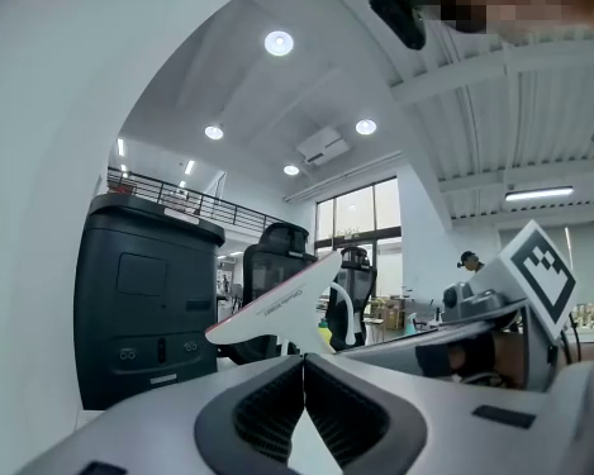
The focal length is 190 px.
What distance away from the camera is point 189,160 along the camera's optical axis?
17.622ft

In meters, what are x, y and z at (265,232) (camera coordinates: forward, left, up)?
(1.020, 0.170, 0.029)

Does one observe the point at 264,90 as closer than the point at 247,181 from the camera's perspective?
Yes

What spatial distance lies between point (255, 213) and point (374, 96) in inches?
226.80

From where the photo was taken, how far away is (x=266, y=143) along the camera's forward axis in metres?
5.68

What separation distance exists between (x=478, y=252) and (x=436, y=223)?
1.18 meters

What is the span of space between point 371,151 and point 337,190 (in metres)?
2.00

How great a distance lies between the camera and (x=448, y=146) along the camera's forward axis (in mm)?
1912

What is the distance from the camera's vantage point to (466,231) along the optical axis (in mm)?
3430

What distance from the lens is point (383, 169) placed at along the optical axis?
17.763 feet

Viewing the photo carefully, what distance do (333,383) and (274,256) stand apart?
90.7cm

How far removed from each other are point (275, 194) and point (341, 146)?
307.2cm

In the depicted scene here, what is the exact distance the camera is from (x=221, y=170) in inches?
234.53

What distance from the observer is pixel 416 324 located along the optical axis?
3.538 feet

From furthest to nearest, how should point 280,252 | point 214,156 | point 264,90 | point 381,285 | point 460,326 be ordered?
1. point 214,156
2. point 381,285
3. point 264,90
4. point 280,252
5. point 460,326

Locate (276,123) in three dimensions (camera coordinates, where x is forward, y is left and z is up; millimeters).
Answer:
(4986, 566, 3168)

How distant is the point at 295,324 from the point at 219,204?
6530 mm

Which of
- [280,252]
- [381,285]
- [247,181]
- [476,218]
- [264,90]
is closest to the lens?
[280,252]

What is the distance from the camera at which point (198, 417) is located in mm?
43

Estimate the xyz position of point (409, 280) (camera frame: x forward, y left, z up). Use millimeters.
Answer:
(4080, -2719, -983)

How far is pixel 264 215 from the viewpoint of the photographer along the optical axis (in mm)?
7003

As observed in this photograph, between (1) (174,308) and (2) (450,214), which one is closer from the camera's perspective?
(1) (174,308)

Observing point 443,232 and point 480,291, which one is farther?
point 443,232
